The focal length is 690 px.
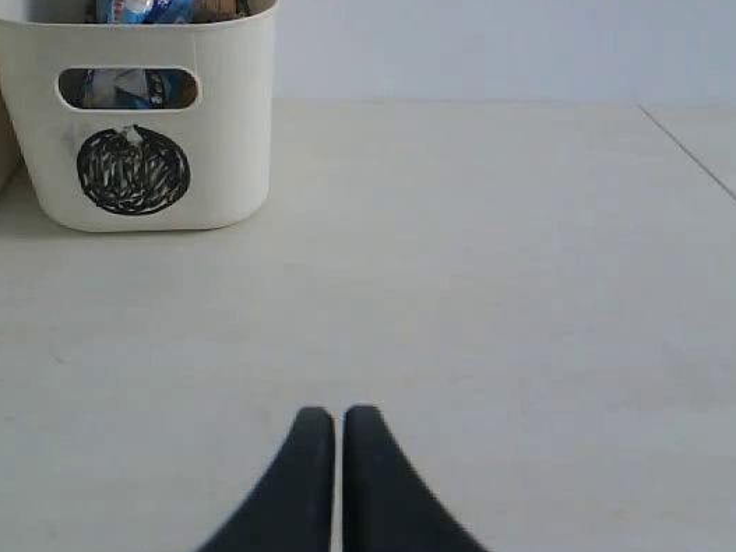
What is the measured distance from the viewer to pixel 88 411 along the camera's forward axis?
0.336m

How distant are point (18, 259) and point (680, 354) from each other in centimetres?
40.1

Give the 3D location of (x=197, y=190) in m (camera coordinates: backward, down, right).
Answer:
(-0.445, -0.056, -0.111)

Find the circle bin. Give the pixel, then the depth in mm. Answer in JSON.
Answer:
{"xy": [134, 172], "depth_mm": 429}

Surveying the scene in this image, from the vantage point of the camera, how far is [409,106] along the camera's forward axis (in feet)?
2.151

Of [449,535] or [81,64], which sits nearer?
[449,535]

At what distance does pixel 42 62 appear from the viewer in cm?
37.5

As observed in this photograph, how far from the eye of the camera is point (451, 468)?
32.0 centimetres

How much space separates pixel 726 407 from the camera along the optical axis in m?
0.362

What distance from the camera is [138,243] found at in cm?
45.3

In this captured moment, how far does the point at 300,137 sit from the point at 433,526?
1.758ft

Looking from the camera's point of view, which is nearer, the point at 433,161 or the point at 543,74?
the point at 433,161

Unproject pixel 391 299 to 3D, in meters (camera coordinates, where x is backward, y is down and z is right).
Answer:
(-0.418, 0.014, 0.014)

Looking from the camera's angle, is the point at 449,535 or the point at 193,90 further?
the point at 193,90

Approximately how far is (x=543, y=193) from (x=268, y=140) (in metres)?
0.215

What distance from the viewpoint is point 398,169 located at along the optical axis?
553 mm

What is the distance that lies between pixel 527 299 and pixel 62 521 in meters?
0.278

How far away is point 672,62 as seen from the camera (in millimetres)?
662
